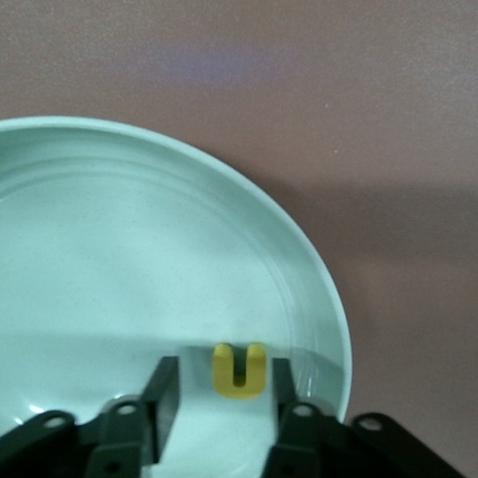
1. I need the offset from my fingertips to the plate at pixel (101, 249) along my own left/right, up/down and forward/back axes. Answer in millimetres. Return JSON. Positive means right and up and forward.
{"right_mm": -50, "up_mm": 57, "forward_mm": -2}
